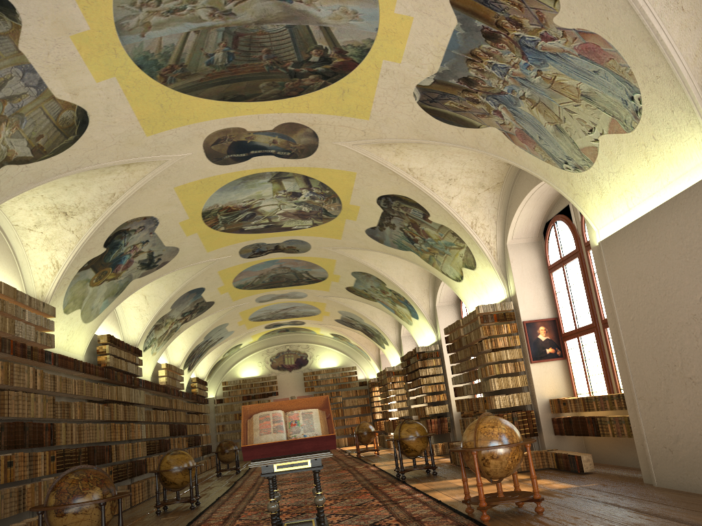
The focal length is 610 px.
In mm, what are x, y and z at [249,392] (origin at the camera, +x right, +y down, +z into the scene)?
(-6314, 7261, 37697)

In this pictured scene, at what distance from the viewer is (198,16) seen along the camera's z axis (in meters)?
8.73

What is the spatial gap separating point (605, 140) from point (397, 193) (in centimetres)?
643

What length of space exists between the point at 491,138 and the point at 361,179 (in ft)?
14.1

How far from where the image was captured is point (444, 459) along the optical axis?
19275 mm

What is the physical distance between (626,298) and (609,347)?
9.26 feet

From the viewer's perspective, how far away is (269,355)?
39.1 metres

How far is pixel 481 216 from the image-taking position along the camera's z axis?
14.6 meters

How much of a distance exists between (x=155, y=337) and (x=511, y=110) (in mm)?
17109

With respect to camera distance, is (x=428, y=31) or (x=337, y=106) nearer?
(x=428, y=31)

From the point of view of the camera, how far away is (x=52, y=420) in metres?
14.2

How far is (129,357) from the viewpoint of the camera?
19.4m

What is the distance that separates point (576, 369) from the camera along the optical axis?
1379 centimetres

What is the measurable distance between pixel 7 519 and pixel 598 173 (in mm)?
12538

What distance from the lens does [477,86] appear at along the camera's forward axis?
9865mm

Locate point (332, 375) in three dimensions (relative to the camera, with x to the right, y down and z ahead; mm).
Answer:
(-1189, 6346, 38335)

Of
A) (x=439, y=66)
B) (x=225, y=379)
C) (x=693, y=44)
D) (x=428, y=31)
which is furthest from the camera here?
(x=225, y=379)

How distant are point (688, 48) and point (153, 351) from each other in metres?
20.8

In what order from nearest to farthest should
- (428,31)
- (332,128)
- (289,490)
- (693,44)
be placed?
(693,44) < (428,31) < (332,128) < (289,490)

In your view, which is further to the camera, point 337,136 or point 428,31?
point 337,136

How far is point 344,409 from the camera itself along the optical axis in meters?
37.9

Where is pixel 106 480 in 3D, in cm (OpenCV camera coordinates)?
(-335, 282, 834)
